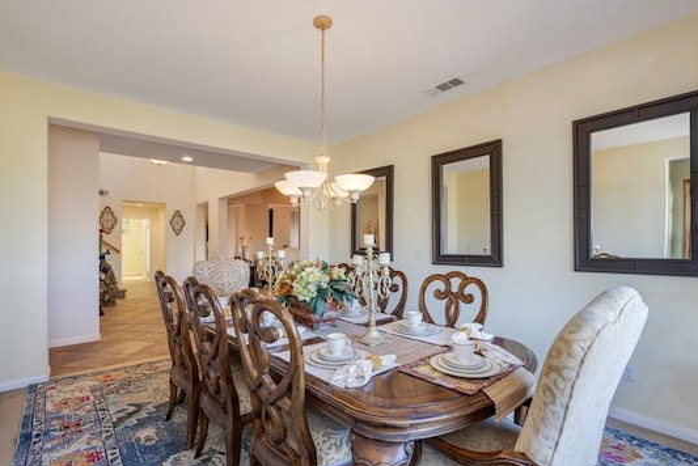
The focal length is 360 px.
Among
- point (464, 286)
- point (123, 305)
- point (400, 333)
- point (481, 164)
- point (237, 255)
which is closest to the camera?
point (400, 333)

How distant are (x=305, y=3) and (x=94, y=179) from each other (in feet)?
12.8

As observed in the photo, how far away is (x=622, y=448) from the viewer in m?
2.09

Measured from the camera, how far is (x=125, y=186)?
893cm

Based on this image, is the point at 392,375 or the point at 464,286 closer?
the point at 392,375

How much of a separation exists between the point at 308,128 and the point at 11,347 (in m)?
3.56

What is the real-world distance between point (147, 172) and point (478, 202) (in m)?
8.79

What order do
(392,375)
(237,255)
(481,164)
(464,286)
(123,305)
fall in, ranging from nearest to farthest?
1. (392,375)
2. (464,286)
3. (481,164)
4. (123,305)
5. (237,255)

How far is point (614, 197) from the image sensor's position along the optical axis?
99.1 inches

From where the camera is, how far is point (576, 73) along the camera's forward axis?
8.99ft

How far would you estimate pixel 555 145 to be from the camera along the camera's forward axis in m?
2.83

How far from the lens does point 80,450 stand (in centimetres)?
208

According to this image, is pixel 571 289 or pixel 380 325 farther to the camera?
pixel 571 289

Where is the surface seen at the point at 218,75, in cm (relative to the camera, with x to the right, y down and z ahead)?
(-110, -133, 310)

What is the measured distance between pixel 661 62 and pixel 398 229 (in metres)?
2.57

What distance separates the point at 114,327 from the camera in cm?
517

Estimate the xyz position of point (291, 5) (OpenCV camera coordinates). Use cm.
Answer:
(-34, -137, 223)

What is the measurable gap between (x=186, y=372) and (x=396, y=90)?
290 cm

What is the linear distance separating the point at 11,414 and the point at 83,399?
41cm

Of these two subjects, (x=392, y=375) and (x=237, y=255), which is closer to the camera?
(x=392, y=375)

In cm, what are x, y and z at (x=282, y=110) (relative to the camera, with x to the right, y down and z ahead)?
(-71, -130, 388)

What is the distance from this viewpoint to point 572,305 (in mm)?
2700

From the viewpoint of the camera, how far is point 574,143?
270 cm
